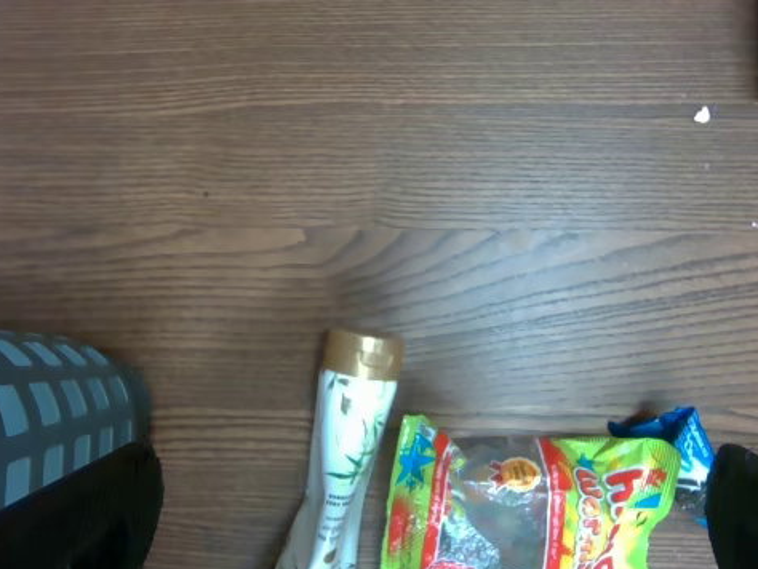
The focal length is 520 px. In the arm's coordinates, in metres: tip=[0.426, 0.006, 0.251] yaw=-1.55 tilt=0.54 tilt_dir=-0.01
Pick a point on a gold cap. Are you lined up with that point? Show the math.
Gold cap: at (363, 354)
Going straight down, the gripper lands at: (418, 370)
Gap right in the picture ≈ -0.033 m
Gap up in the picture ≈ 0.013 m
Picture right, in the arm's axes = (cos(yaw), sin(yaw)) = (cos(-1.55), sin(-1.55)) = (0.021, -1.000)
Picture up, in the arm's axes = (-sin(yaw), cos(yaw)) = (1.000, 0.021)
Move = gap right · picture right + gap up · picture up = -0.033 · (0.021, -1.000) + 0.013 · (1.000, 0.021) = (0.012, 0.033) m
Target = tip + move = (0.426, 0.006) + (0.012, 0.033) = (0.438, 0.039) m
Length of the move = √(0.012² + 0.033²) = 0.035 m
Lined up (within 0.02 m)? 0.035 ≥ 0.02, so no
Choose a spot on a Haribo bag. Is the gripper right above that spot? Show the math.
Haribo bag: at (523, 505)
Going straight down, the gripper lands at: (418, 370)
Gap right in the picture ≈ 0.062 m
Gap up in the picture ≈ -0.076 m
Picture right, in the arm's axes = (cos(yaw), sin(yaw)) = (cos(-1.55), sin(-1.55)) = (0.021, -1.000)
Picture up, in the arm's axes = (-sin(yaw), cos(yaw)) = (1.000, 0.021)
Move = gap right · picture right + gap up · picture up = 0.062 · (0.021, -1.000) + (-0.076) · (1.000, 0.021) = (-0.075, -0.064) m
Target = tip + move = (0.426, 0.006) + (-0.075, -0.064) = (0.351, -0.058) m
Length of the move = √((-0.075)² + (-0.064)²) = 0.099 m
Lined up (within 0.02 m)? 0.099 ≥ 0.02, so no
